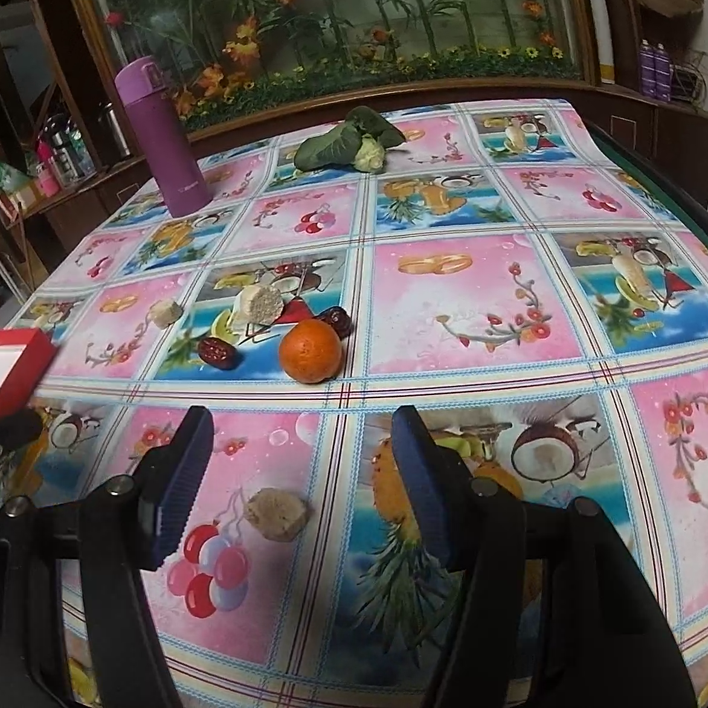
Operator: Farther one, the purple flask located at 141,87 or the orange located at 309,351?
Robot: It's the purple flask.
